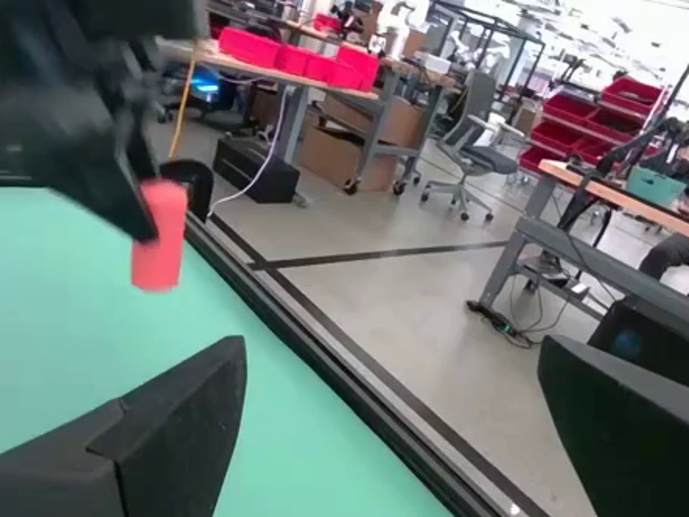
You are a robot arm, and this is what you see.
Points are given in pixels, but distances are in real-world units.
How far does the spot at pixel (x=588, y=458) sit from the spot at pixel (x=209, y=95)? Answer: 151.4 in
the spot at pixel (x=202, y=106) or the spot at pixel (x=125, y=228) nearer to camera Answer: the spot at pixel (x=125, y=228)
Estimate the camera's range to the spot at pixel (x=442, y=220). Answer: 146.8 in
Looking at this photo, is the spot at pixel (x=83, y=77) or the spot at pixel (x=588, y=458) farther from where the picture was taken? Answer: the spot at pixel (x=83, y=77)
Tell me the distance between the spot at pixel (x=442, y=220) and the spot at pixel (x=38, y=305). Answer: 138.6 in
